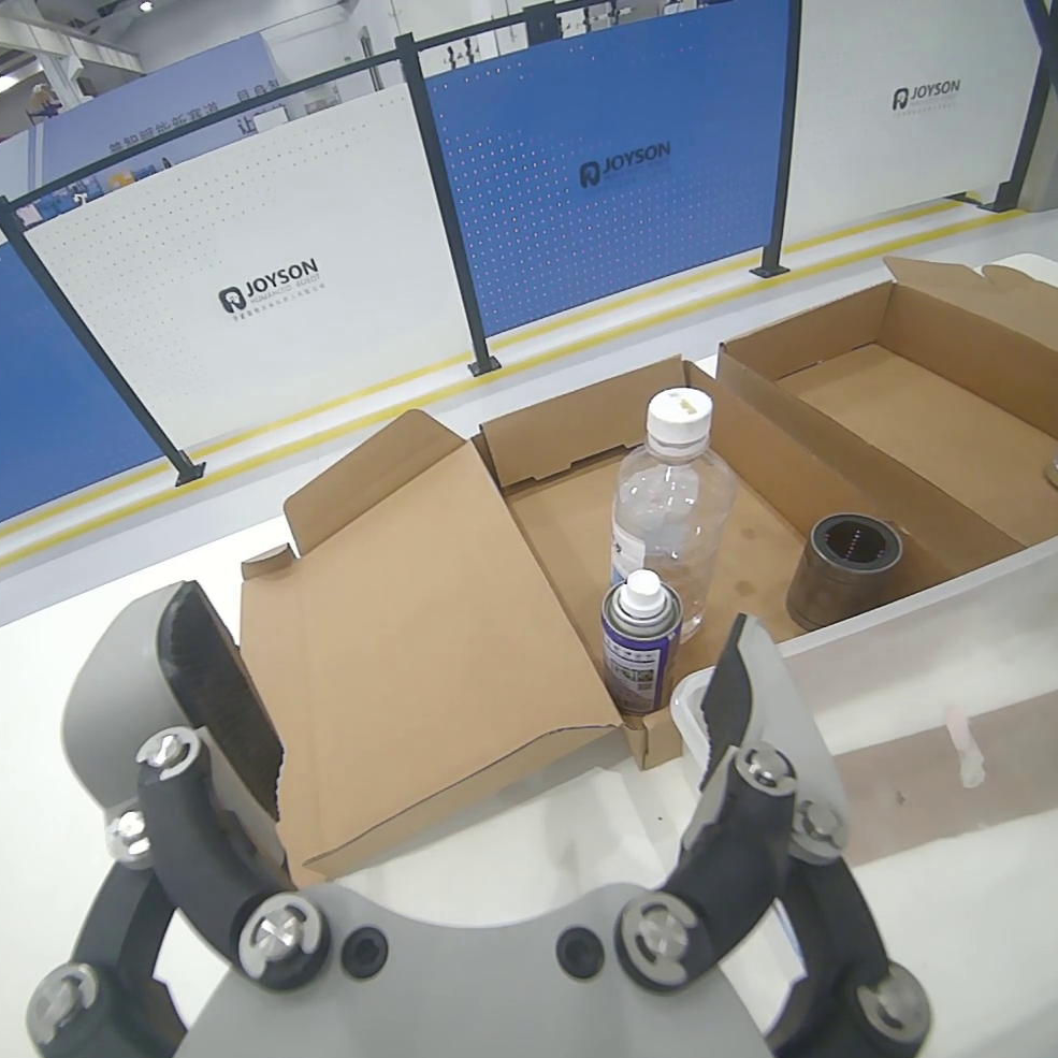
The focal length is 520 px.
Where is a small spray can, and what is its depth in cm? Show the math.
Pixel: (641, 612)
Opposite edges: (604, 642), (677, 642)
Size in the image = 677 - 604 = 73 px
True size ≈ 3.9 cm
Distance = focal length * true size / size in the image = 520 * 3.9 / 73 = 27.8 cm
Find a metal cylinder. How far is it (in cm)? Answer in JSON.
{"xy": [848, 565], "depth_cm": 30.1}
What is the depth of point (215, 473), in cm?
229.1
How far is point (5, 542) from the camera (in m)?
2.40
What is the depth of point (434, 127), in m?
1.77
